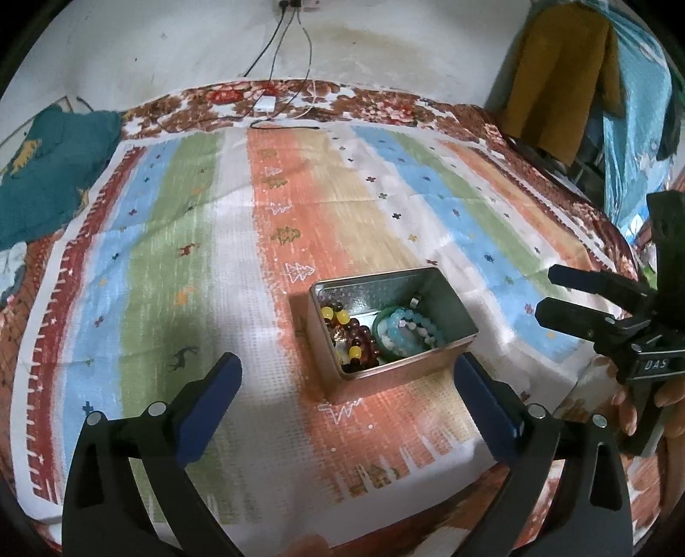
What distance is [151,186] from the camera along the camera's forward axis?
0.39 meters

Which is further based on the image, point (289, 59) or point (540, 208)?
point (289, 59)

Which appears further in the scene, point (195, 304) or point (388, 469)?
point (195, 304)

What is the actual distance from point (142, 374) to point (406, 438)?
25.9 centimetres

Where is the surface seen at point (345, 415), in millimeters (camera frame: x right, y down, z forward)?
(-1, 119, 215)

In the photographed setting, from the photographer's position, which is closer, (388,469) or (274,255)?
(388,469)

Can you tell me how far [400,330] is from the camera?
0.925 ft

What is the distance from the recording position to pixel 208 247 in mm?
315

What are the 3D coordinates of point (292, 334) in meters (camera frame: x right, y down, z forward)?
(-0.056, 0.052, 0.260)

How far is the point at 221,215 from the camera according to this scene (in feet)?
1.17

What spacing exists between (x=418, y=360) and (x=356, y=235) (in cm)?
22.9

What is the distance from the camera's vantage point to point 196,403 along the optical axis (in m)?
0.07

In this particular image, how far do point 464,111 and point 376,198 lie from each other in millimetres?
996

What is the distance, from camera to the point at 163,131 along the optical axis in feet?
1.76

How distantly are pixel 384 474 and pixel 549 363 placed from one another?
0.26m

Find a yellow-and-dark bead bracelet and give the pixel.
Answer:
(349, 338)

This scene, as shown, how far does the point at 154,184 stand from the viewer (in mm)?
389

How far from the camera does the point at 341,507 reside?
0.15 metres
